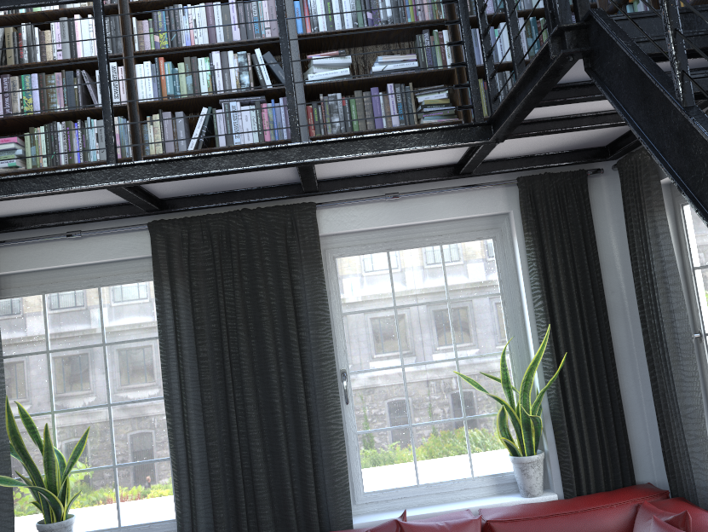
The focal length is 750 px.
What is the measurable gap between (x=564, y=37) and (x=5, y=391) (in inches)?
137

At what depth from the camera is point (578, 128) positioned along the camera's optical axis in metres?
3.44

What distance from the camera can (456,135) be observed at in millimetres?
3443

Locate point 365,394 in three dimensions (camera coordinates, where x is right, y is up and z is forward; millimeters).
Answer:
(70, -740, 4415)

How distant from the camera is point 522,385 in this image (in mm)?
4100

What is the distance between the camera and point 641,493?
394 cm

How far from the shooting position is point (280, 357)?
419 cm

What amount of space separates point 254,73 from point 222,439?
6.67 feet

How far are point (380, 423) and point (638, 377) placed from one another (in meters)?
1.50

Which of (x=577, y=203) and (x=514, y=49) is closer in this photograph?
(x=514, y=49)

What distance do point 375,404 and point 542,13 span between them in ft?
7.99

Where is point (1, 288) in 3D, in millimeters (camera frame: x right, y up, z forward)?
(-2030, -127, 4408)

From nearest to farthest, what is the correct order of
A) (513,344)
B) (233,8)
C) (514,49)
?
1. (514,49)
2. (233,8)
3. (513,344)

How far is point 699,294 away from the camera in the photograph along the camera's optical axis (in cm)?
388

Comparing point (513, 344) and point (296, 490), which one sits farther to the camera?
point (513, 344)

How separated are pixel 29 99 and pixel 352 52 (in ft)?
5.93

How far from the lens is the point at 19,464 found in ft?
14.3

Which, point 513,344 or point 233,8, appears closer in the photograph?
point 233,8

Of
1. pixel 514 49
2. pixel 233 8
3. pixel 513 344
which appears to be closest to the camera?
pixel 514 49

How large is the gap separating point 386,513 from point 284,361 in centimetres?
103

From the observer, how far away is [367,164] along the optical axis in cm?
400

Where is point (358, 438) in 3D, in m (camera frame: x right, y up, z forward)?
(0.03, -0.99, 4.40)

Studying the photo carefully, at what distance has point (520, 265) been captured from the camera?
14.2 feet
